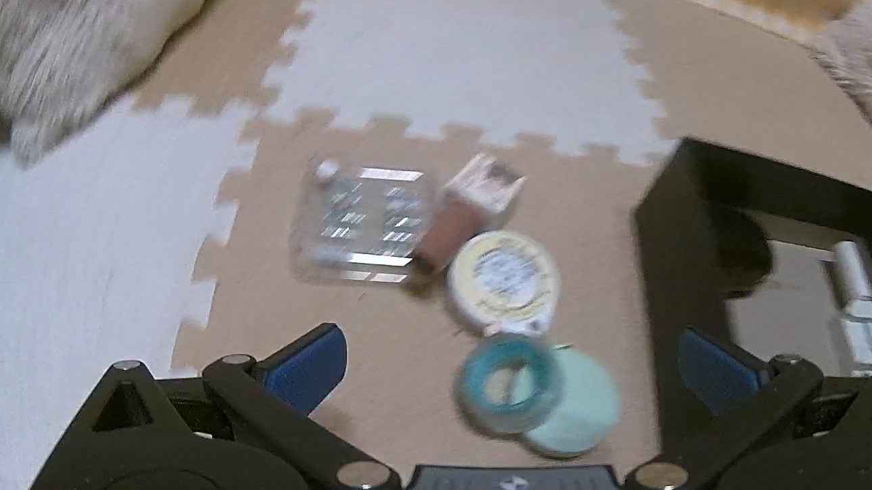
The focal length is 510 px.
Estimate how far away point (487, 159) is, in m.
0.274
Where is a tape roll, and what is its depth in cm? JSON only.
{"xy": [526, 356], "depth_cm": 20.9}
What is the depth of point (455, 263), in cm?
23.4
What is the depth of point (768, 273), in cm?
27.4
